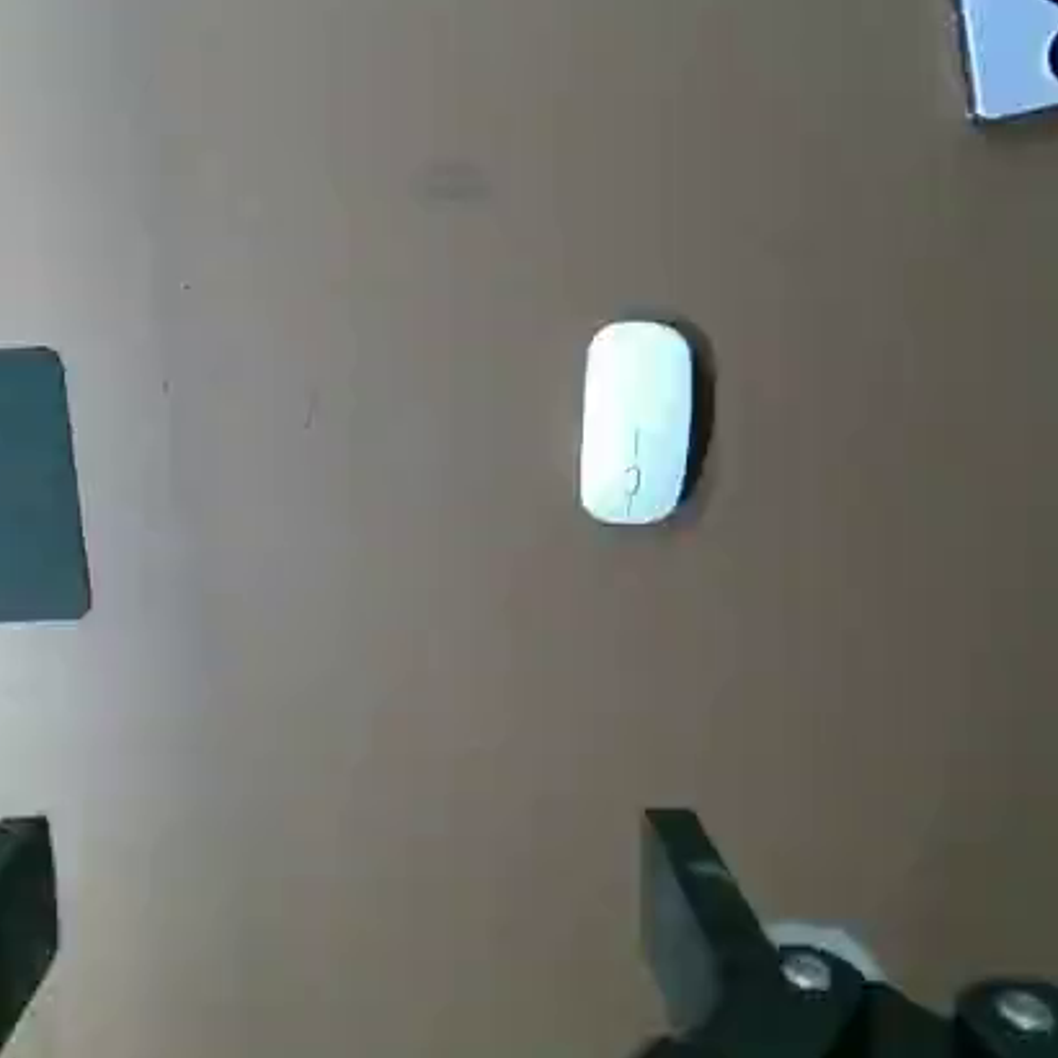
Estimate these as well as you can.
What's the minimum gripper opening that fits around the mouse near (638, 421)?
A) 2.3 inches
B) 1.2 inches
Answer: A
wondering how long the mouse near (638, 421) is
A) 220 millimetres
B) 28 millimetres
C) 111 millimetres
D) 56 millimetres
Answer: C
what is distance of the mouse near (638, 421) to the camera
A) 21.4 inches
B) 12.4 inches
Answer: A
